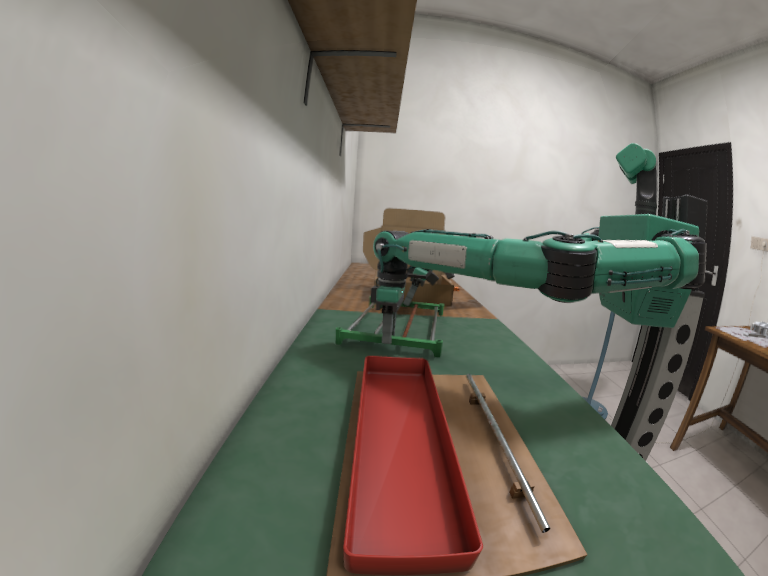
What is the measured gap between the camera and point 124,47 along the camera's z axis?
0.139 m

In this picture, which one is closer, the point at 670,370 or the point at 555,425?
the point at 555,425

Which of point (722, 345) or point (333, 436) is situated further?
point (722, 345)

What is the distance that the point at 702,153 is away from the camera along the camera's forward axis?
1495 millimetres

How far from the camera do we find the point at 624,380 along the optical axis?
2079 mm

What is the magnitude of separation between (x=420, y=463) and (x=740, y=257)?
2673mm

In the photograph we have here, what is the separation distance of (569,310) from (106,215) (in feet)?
9.208

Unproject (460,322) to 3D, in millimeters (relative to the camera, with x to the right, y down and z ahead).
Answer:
(248, 112, 1011)

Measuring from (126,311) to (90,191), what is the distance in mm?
105

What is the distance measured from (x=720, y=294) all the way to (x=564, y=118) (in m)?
1.861

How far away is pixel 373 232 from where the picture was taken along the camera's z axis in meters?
1.341

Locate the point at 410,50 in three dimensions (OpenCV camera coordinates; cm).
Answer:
(19.9, -178.0, 192.9)

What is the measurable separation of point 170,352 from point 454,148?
87.76 inches

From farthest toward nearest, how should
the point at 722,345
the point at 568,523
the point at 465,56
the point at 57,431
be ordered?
1. the point at 465,56
2. the point at 722,345
3. the point at 568,523
4. the point at 57,431

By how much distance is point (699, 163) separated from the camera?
5.090ft

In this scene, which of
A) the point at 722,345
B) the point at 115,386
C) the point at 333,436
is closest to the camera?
the point at 115,386

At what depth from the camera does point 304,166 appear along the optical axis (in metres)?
0.769

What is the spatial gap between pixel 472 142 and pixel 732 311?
236.8 cm

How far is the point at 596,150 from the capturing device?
2069 mm

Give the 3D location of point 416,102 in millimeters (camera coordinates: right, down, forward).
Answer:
(234, -1334, 2023)

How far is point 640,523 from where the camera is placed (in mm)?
218

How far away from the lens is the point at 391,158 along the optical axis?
6.933 ft

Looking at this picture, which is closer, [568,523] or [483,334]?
[568,523]
